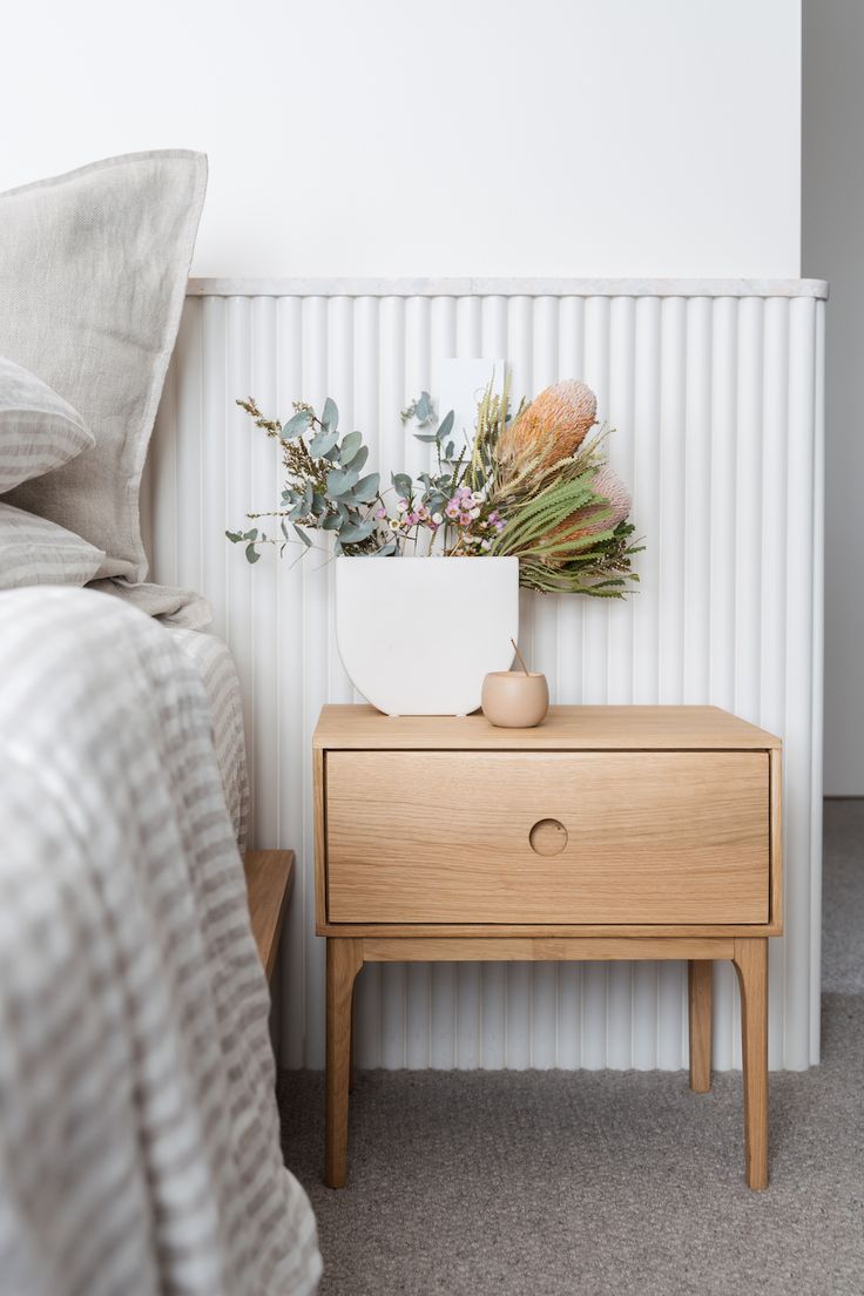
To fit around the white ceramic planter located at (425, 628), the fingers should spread 0.21m.
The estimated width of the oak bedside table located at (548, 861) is 0.48m.
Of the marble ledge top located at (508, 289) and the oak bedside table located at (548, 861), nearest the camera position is the oak bedside table.
